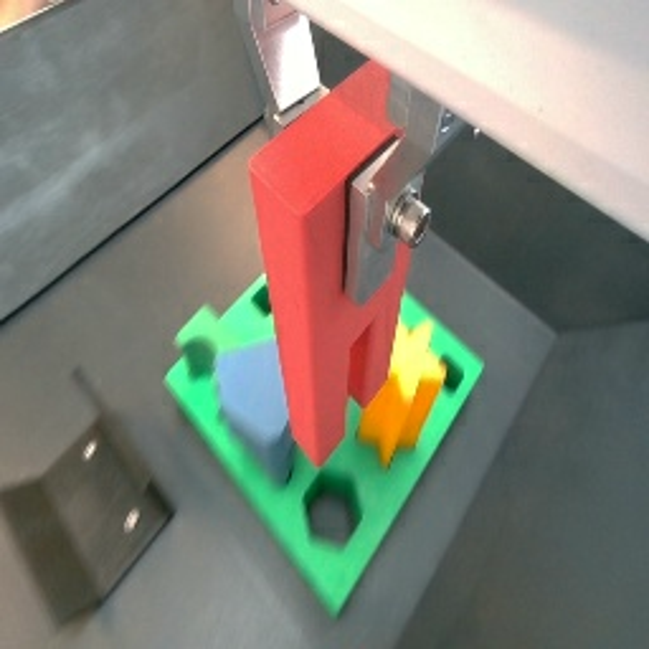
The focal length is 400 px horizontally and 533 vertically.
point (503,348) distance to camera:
0.468 metres.
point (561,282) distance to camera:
0.453 metres.
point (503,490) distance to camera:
0.374 metres.
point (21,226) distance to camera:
0.478 metres.
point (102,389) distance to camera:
0.440 metres.
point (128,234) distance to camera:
0.534 metres.
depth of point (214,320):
0.360 metres.
